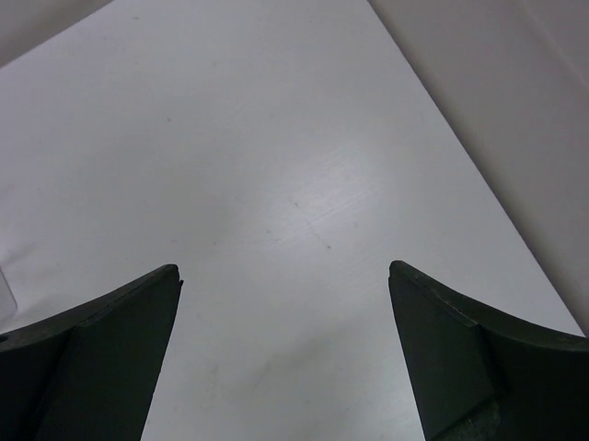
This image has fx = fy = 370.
Q1. I need to know: is the surface at [312, 236] over 28 cm from the camera? Reply YES or NO.
A1. YES

Q2. I need to know: is the surface at [238, 317] over 30 cm from the camera? Reply YES or NO.
A2. YES

Q3. I need to know: is the surface at [43, 72] over 30 cm from the camera? Reply YES or NO.
A3. YES

Q4. I need to know: is the surface at [337, 369] over 90 cm from the camera? Reply YES or NO.
A4. NO

Q5. I need to know: is the surface at [306, 98] over 100 cm from the camera? Reply YES or NO.
A5. NO

Q6. I need to know: is the surface at [475, 74] over 80 cm from the camera? Reply YES or NO.
A6. NO

